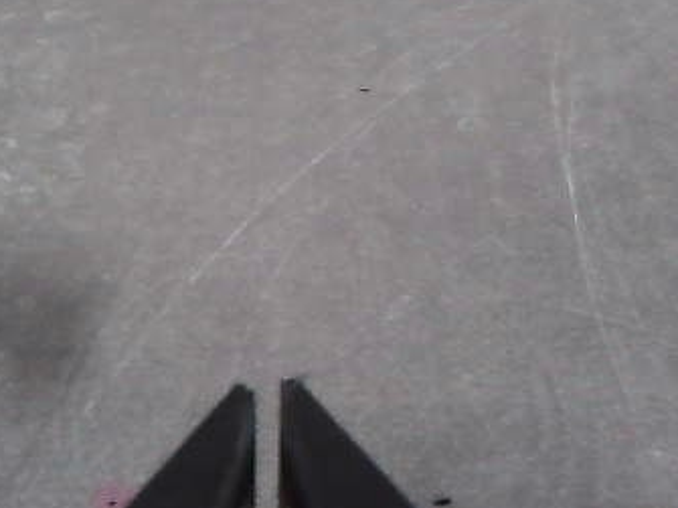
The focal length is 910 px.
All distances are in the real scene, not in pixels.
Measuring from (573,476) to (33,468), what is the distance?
0.153 m

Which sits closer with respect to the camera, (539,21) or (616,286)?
(616,286)

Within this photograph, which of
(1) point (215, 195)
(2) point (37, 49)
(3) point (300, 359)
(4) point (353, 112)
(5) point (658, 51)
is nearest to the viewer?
(3) point (300, 359)

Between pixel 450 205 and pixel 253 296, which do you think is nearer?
pixel 253 296

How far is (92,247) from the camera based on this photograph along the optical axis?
0.336 meters

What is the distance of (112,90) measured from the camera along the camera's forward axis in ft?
1.425

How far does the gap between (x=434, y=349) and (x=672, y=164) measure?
168 mm

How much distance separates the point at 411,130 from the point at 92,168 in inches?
5.74

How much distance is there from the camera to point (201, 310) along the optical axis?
31.4 centimetres

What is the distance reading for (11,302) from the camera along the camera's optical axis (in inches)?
12.17

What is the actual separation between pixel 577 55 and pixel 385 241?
0.680 ft

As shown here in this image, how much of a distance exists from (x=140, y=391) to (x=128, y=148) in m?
0.145

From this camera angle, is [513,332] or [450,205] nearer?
[513,332]

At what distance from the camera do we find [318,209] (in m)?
0.367

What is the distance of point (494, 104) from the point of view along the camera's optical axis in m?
0.446

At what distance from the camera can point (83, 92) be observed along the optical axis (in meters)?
0.431

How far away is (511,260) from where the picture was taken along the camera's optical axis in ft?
1.144

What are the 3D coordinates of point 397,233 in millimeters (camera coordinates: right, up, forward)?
(23, 8, 357)

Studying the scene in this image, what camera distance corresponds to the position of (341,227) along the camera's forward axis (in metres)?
0.358

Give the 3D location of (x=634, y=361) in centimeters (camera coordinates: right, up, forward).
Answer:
(9.6, -3.5, 31.1)

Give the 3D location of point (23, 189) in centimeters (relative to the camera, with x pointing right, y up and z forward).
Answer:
(-12.9, 2.6, 36.3)

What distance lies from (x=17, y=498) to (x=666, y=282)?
0.770 ft

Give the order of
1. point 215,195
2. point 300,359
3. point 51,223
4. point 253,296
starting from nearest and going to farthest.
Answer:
point 300,359
point 253,296
point 51,223
point 215,195
